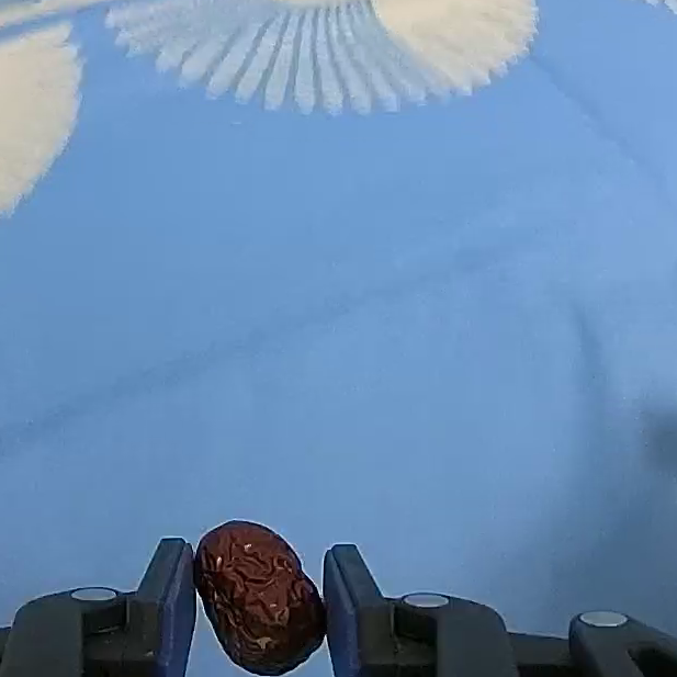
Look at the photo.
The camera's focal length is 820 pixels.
The wrinkled dark red date located at [261, 610] — how wide is it in reality?
Options: 0.008 m | 0.004 m | 0.018 m
0.018 m
Can you tell me whether the blue patterned cloth located at [398, 312] or the wrinkled dark red date located at [261, 610] is closer to the camera?
Options: the blue patterned cloth | the wrinkled dark red date
the wrinkled dark red date
